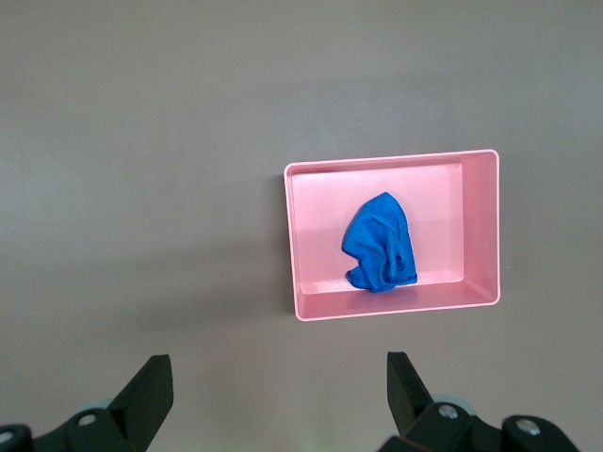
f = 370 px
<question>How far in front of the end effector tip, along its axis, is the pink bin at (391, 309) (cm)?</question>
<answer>40.1</answer>
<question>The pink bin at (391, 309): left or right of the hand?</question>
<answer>right</answer>
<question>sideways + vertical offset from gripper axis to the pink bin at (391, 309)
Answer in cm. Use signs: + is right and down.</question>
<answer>(15.4, 11.7)</answer>
